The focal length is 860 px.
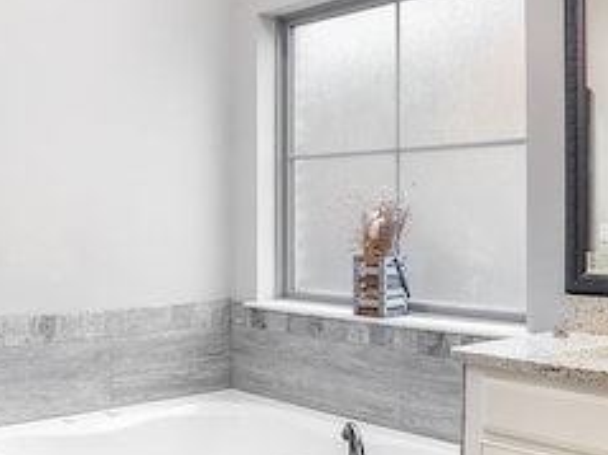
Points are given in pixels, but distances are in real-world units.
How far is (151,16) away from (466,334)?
1668 mm

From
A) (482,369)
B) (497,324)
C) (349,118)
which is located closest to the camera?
(482,369)

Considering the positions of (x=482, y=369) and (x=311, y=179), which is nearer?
(x=482, y=369)

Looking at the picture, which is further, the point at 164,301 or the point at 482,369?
the point at 164,301

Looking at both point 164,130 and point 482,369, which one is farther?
point 164,130

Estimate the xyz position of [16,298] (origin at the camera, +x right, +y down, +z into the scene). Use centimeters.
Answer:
(-100, 25, 290)

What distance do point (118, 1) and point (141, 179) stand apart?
0.67 m

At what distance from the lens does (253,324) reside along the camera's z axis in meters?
3.44

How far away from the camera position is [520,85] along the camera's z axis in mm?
2939

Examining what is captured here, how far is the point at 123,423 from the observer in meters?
2.97

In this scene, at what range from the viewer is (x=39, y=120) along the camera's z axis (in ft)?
9.72

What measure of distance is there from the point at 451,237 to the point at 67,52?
1512 mm

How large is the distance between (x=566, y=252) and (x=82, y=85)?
173cm

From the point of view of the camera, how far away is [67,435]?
9.30 feet

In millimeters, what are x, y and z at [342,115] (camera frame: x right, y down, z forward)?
(137, -438, 3449)

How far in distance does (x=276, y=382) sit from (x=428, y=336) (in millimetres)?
742

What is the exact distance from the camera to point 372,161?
3.35 metres

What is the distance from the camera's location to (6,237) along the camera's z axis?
2869mm

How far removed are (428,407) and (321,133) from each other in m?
1.20

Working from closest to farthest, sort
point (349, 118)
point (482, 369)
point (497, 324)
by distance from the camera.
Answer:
1. point (482, 369)
2. point (497, 324)
3. point (349, 118)

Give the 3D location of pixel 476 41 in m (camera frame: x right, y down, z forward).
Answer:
(0.57, -0.63, 3.04)

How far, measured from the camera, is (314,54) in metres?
3.54

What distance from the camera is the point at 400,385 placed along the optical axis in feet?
9.63
